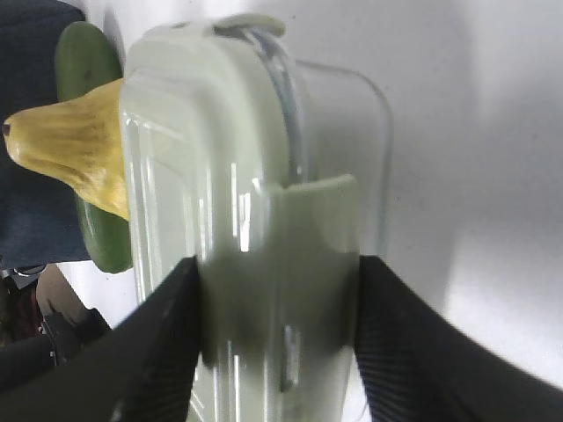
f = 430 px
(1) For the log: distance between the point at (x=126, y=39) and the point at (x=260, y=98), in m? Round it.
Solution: They're about 0.24 metres apart.
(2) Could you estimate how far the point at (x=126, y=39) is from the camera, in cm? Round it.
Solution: 29 centimetres.
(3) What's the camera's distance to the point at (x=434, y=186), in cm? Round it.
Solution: 13 centimetres from the camera.
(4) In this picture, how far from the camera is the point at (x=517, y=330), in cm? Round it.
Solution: The camera is 12 centimetres from the point at (x=517, y=330).
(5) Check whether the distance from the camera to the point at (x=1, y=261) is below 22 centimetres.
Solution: no
